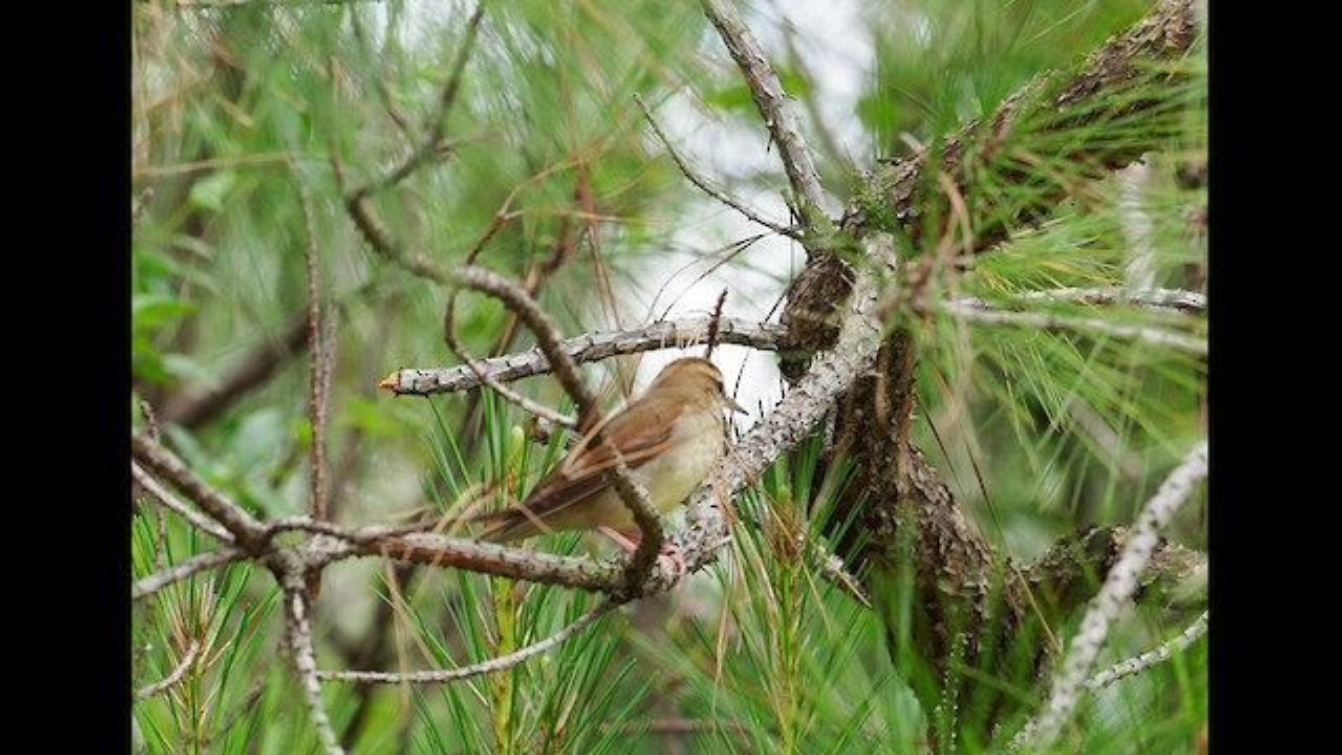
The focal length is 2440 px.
How long is the bare branch at pixel column 586, row 351 at its longest point?
[A] 16 centimetres
[B] 34 centimetres
[A]
how wide would u say the bare branch at pixel column 586, row 351 is
(in centimeters)
1 centimetre
the depth at the bird at pixel column 646, row 449?
[A] 195 centimetres
[B] 103 centimetres
[B]
